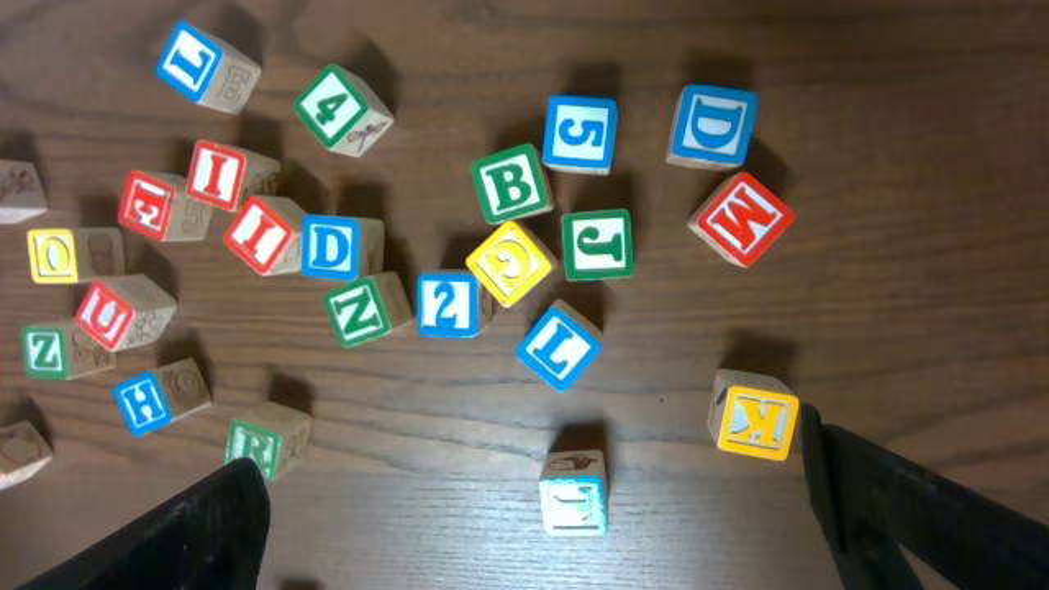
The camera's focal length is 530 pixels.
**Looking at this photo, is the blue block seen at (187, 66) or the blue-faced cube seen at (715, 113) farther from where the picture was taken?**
The blue block sits farther back.

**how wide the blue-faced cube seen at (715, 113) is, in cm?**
3.2 cm wide.

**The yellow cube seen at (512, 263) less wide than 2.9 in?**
Yes

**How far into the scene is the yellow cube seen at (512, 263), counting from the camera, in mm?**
Somewhere near 245 mm.

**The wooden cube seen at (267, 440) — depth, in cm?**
27.9 cm.

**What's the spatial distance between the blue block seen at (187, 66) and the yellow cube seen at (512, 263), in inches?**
Approximately 7.5 in.

